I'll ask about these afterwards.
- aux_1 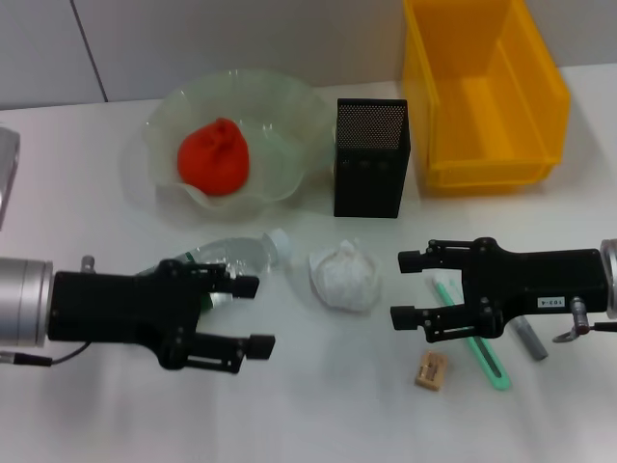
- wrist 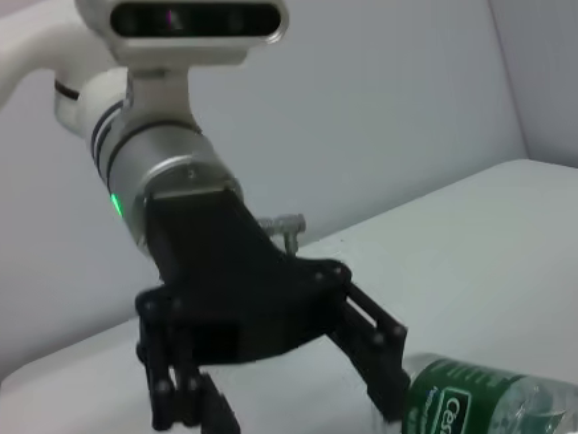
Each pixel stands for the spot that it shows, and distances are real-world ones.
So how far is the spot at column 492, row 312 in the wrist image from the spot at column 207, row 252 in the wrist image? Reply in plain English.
Approximately 30.4 cm.
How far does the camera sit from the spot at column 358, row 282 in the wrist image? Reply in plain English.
Close to 72.1 cm.
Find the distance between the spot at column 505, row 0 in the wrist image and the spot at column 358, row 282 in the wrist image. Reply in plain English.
The distance is about 35.0 cm.
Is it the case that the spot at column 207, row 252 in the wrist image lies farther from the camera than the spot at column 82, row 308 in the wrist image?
No.
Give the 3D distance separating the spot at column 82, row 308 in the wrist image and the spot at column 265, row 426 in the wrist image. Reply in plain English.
That's roughly 36.6 cm.
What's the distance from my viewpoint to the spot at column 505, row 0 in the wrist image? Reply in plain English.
The spot at column 505, row 0 in the wrist image sits about 83.6 cm away.
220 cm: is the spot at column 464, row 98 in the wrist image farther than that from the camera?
No.
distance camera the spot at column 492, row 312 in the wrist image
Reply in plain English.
Roughly 57.6 cm.
